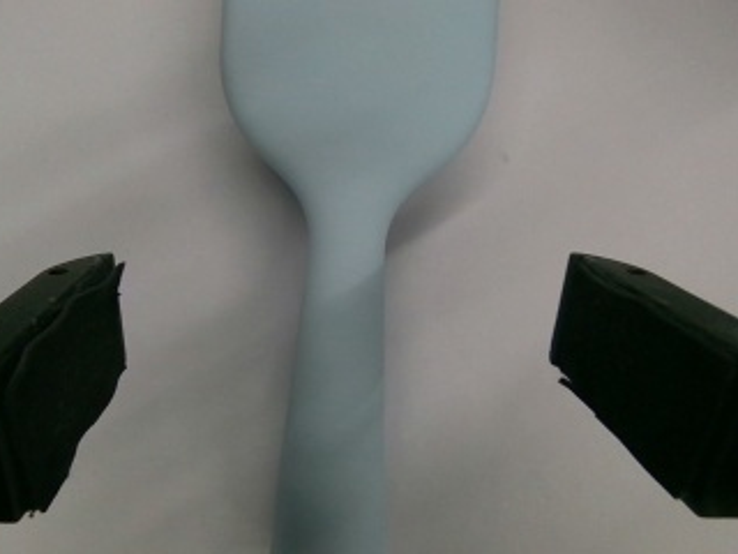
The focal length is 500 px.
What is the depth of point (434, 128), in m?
0.127
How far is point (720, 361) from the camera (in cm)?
6.4
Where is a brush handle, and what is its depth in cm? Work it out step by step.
Pixel: (333, 467)
Opposite edges: (291, 383), (381, 383)
Size in pixels = 381 − 291 = 90 px
Physical size ≈ 2.3 cm
Depth = focal length × physical size / size in pixels = 500 × 2.3 / 90 = 12.8 cm
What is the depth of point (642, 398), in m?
0.077
